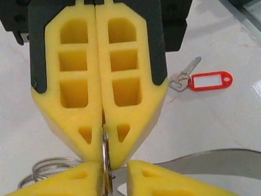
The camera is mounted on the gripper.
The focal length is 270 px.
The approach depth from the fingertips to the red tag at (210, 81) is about 0.206 metres.
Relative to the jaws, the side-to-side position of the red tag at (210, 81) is 0.112 metres right.
